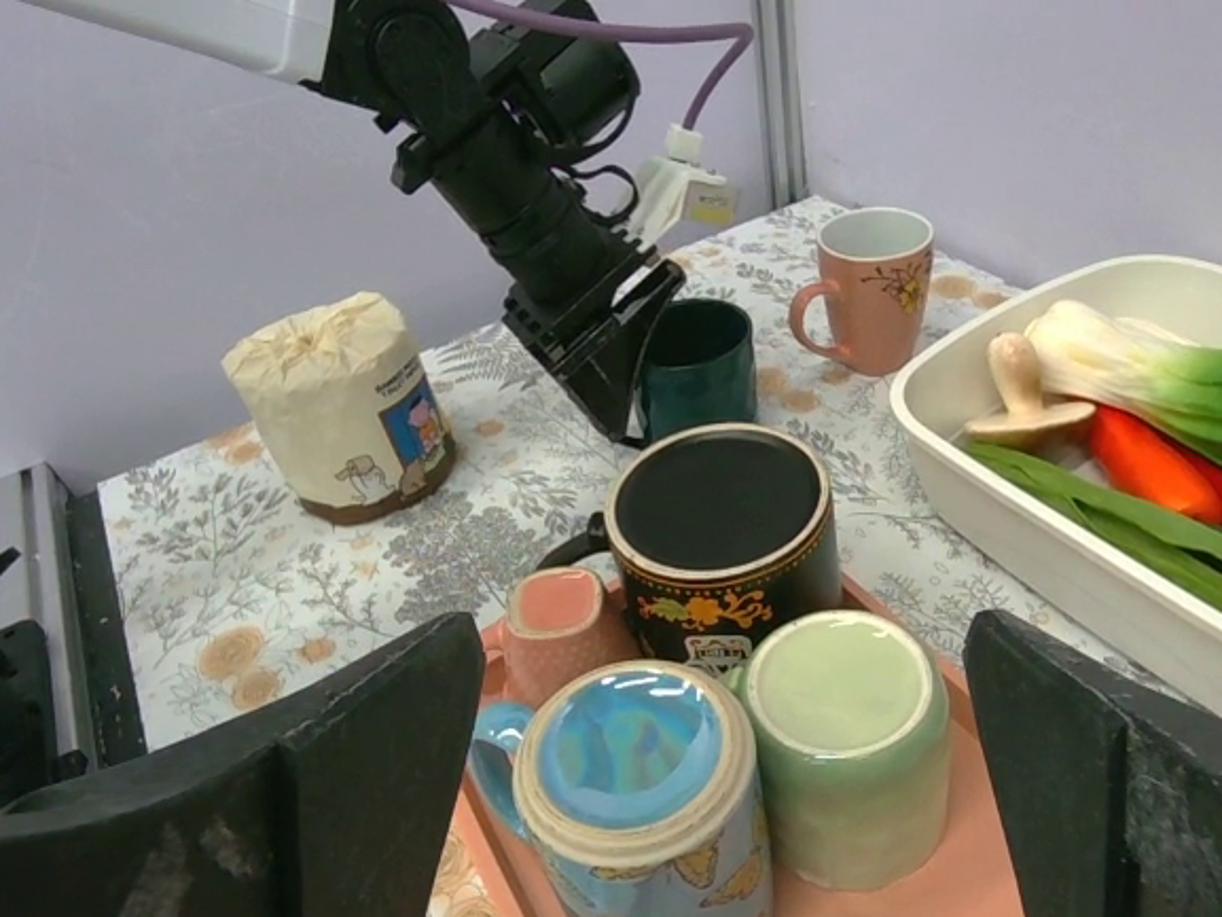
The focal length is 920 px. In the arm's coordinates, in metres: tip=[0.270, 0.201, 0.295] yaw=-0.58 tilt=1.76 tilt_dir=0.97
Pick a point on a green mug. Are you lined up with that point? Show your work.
Green mug: at (839, 687)
Spot straight below the gripper: below the image
Offset right in the image ≈ 0.028 m
Offset up in the image ≈ 0.129 m
Image right, in the arm's axes = (cos(yaw), sin(yaw)) = (cos(-0.58), sin(-0.58)) = (0.836, -0.548)
Image up, in the arm's axes = (-sin(yaw), cos(yaw)) = (0.548, 0.836)
Move = offset right · image right + offset up · image up = 0.028 · (0.836, -0.548) + 0.129 · (0.548, 0.836) = (0.094, 0.092) m
Target = tip + move = (0.270, 0.201) + (0.094, 0.092) = (0.364, 0.293) m
Distance to move = √(0.094² + 0.092²) = 0.132 m
Lined up (within 0.02 m)? 0.132 ≥ 0.02, so no
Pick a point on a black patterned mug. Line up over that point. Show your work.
Black patterned mug: at (714, 528)
Spot straight below the gripper: below the image
Offset right in the image ≈ -0.019 m
Offset up in the image ≈ 0.200 m
Image right, in the arm's axes = (cos(yaw), sin(yaw)) = (cos(-0.58), sin(-0.58)) = (0.836, -0.548)
Image up, in the arm's axes = (-sin(yaw), cos(yaw)) = (0.548, 0.836)
Move = offset right · image right + offset up · image up = -0.019 · (0.836, -0.548) + 0.200 · (0.548, 0.836) = (0.094, 0.178) m
Target = tip + move = (0.270, 0.201) + (0.094, 0.178) = (0.364, 0.379) m
Distance to move = √(0.094² + 0.178²) = 0.201 m
Lined up before the move (within 0.02 m)? 0.201 ≥ 0.02, so no
